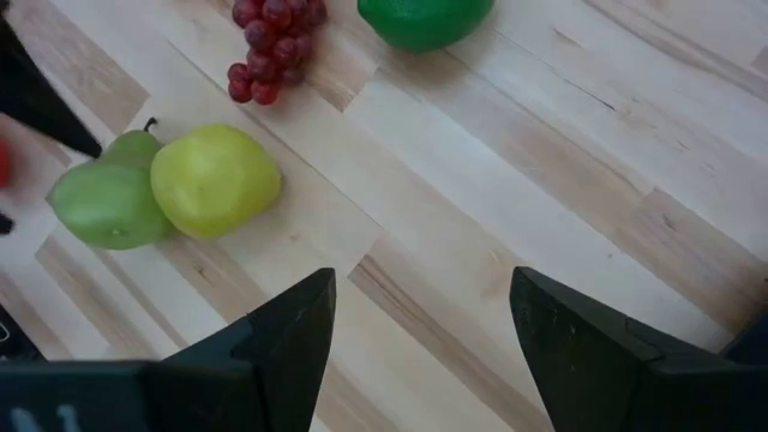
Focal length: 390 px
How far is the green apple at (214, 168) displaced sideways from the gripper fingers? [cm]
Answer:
left 11.7
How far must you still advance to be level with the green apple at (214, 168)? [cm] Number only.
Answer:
13.5
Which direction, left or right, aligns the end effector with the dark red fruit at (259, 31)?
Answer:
left
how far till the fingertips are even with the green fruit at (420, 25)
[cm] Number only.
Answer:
16.0
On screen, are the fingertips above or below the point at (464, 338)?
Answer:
Above
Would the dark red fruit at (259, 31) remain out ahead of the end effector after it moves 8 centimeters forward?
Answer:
Yep
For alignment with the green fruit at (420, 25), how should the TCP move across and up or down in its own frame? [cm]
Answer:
right 0.7, up 8.2
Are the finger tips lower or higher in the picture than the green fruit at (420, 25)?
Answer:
Lower
